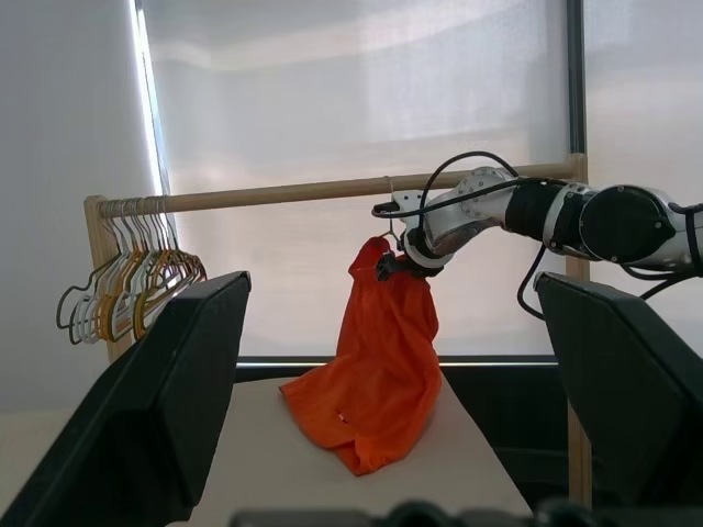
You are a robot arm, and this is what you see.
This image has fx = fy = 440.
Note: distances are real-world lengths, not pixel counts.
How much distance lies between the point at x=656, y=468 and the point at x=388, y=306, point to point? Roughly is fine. 0.59 m
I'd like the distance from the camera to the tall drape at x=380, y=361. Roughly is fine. 0.65 m
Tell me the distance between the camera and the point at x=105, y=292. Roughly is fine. 0.61 m
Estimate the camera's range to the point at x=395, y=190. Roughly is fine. 0.62 m
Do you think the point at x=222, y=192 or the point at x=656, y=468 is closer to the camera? the point at x=656, y=468
